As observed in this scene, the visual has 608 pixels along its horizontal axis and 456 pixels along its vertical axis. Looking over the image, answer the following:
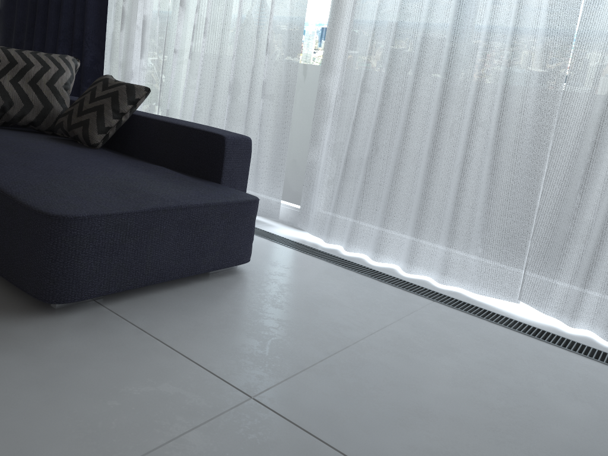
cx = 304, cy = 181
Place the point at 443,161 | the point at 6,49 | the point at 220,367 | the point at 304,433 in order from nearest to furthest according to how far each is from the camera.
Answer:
the point at 304,433
the point at 220,367
the point at 443,161
the point at 6,49

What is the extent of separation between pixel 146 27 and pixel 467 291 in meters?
2.58

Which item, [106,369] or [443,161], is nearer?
[106,369]

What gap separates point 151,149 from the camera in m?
2.46

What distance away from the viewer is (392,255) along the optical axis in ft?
7.92

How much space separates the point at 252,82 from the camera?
2.92 m

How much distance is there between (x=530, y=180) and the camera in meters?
2.02

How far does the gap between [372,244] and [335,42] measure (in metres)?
0.99

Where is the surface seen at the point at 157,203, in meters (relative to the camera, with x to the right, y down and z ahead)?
(-0.47, 0.07, 1.67)

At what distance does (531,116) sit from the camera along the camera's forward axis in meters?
2.02

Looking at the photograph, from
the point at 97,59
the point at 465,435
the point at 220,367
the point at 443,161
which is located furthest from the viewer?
the point at 97,59

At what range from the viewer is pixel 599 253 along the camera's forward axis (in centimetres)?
188

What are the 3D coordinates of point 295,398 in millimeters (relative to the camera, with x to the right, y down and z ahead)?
(-19, 511, 1235)

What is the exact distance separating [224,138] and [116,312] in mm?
880

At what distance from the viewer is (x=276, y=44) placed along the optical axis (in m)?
2.82

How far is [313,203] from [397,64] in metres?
0.80

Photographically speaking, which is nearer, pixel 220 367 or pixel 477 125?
pixel 220 367

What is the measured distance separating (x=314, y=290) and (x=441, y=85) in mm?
998

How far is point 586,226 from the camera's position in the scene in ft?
6.32

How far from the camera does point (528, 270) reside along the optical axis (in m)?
2.04

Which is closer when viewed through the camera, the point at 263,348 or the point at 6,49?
the point at 263,348

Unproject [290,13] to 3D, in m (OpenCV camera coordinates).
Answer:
(-0.07, -0.88, 2.75)

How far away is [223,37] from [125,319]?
6.49 feet
